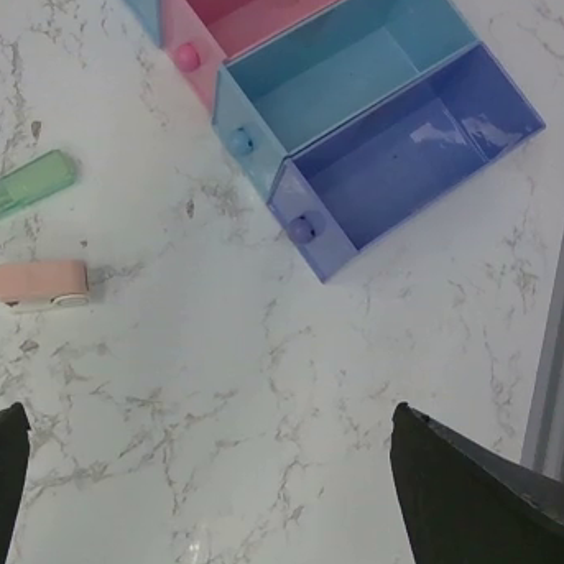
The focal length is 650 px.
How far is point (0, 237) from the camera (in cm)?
45.5
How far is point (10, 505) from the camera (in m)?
0.137
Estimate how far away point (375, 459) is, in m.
0.446
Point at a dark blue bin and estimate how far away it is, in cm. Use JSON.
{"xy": [362, 178], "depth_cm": 48.0}
